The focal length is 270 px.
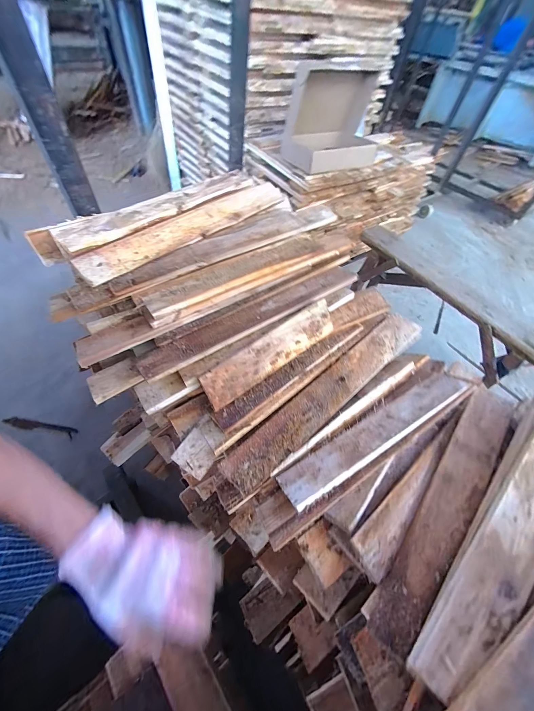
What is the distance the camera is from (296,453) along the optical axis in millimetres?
499

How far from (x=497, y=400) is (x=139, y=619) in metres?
0.695

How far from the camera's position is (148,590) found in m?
0.305

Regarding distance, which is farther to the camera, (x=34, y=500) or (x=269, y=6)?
(x=269, y=6)

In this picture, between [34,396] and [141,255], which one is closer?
[141,255]

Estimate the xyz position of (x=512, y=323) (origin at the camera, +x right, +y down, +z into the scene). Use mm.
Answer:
(991, -128, 1100)

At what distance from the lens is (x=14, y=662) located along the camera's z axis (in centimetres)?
74.5

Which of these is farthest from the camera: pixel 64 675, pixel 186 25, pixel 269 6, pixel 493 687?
pixel 186 25

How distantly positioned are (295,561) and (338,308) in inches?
21.15

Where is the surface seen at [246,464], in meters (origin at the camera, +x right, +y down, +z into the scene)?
(-0.035, 0.189, 0.470)

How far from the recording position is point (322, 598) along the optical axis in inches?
17.01

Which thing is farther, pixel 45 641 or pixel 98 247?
pixel 45 641

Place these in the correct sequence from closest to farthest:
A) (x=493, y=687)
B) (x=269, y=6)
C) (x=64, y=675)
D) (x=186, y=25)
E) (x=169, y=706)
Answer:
(x=493, y=687) < (x=169, y=706) < (x=64, y=675) < (x=269, y=6) < (x=186, y=25)

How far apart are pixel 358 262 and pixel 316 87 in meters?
1.055

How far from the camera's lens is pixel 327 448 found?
0.512m

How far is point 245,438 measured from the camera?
501 mm

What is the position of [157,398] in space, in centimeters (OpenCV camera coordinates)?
(-20.1, 7.9, 49.9)

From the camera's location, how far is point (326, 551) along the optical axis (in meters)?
0.414

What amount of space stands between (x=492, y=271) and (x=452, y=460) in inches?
89.74

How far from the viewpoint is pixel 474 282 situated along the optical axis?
1.988 metres

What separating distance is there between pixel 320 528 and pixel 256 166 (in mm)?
1583

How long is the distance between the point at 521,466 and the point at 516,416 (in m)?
0.134

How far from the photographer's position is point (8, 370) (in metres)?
1.449
